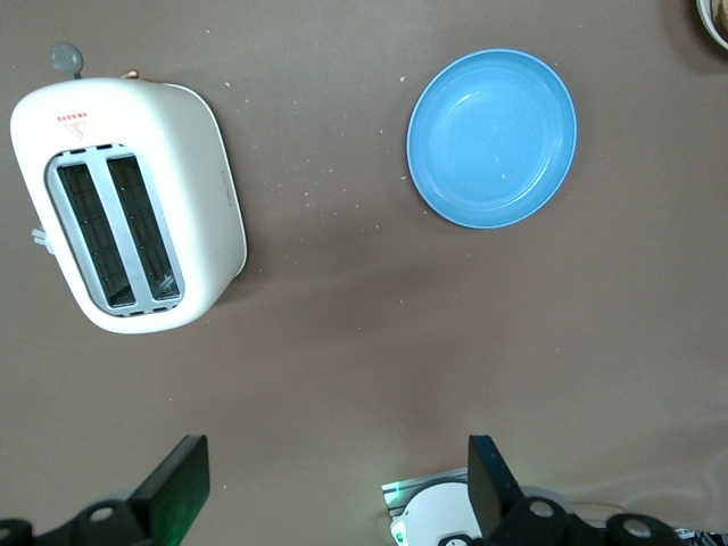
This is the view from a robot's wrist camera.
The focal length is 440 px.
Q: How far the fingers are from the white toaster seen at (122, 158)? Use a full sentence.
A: The separation between the fingertips and the white toaster seen at (122, 158) measures 332 millimeters.
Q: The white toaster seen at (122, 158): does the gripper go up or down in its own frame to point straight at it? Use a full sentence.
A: To aim directly at the white toaster seen at (122, 158), the end effector must shift, in its own frame, up.
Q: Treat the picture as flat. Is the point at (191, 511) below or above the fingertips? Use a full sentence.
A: In the picture, the point at (191, 511) is below the fingertips.
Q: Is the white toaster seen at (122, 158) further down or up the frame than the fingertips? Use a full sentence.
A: In the frame, the white toaster seen at (122, 158) appears further up.
